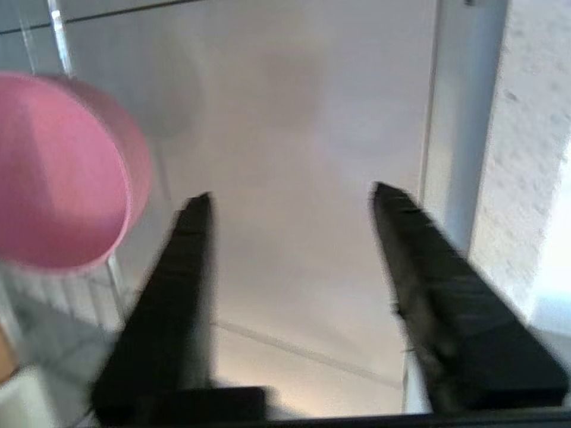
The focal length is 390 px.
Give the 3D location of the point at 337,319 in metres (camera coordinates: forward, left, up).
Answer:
(0.337, -0.045, -0.092)

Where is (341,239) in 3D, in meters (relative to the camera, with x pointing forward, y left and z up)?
(0.303, -0.043, -0.020)

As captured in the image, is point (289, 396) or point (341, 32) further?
point (289, 396)

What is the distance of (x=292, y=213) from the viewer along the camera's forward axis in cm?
31.6

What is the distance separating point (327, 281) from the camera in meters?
0.326

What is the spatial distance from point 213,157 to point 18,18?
0.261 m

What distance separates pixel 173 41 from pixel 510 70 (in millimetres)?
236

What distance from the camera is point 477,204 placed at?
0.225m

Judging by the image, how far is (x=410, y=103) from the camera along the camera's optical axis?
0.237 metres

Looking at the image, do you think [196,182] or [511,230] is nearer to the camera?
[511,230]

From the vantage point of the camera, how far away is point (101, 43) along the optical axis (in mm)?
342

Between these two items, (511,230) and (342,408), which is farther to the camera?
(342,408)

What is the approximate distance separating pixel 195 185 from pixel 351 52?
0.608 ft

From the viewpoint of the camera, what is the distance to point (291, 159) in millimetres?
295

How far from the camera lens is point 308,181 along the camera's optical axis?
29.5cm

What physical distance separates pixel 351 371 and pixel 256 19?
30.3 centimetres

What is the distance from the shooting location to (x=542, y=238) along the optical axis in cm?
21.0

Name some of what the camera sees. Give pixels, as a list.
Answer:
- bowl [35,172]
